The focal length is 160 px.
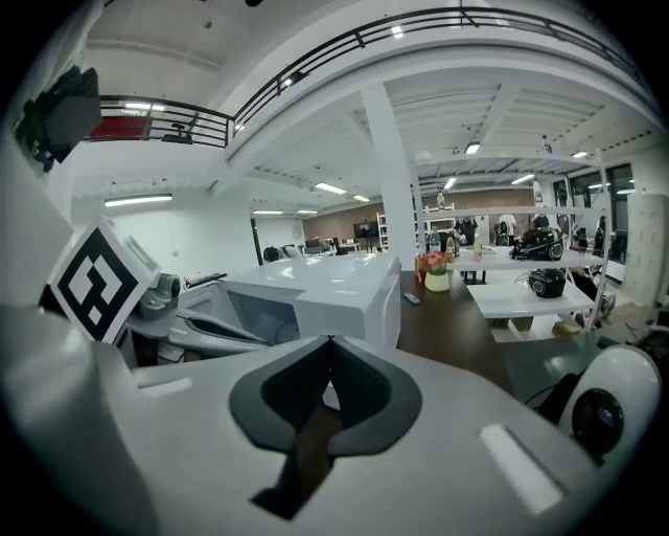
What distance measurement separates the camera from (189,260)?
239.6 cm

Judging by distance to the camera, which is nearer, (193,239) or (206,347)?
(206,347)

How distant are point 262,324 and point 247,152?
2252 mm

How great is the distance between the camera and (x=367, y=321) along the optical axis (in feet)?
0.529

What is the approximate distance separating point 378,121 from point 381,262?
1238 mm

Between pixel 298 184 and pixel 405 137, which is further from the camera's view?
pixel 298 184

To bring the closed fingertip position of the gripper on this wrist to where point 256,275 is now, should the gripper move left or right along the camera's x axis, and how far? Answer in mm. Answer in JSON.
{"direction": "left", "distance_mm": 178}

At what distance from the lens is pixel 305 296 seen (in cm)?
19.7

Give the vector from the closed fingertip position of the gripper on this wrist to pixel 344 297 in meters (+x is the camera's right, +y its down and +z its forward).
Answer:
(0.020, -0.014, 0.068)

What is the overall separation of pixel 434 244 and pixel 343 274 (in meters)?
1.144

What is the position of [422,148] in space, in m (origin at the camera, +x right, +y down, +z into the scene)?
(1.599, -2.051, 2.211)

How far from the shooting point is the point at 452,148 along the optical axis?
2.059 m

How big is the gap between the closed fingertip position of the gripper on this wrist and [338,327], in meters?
0.069

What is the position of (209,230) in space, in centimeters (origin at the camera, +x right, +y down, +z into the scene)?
(-255.1, -66.7, 272.7)

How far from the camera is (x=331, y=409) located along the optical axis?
0.250 meters

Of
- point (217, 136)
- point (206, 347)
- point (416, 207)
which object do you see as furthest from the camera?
point (217, 136)

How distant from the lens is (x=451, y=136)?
174.6 centimetres

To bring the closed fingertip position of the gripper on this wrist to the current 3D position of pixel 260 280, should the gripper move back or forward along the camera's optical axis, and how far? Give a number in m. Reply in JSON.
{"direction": "forward", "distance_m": 0.210}

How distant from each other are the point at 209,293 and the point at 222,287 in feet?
0.126

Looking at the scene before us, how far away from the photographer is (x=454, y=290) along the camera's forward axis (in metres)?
0.606

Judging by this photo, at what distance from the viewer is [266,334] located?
454mm

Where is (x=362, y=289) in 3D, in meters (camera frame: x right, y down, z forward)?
(0.036, 0.032, 0.189)

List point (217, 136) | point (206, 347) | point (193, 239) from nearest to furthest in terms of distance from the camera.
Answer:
point (206, 347) → point (217, 136) → point (193, 239)

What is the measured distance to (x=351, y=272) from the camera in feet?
0.887

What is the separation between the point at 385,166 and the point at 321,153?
6.081 ft

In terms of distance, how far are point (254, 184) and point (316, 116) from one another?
251.0cm
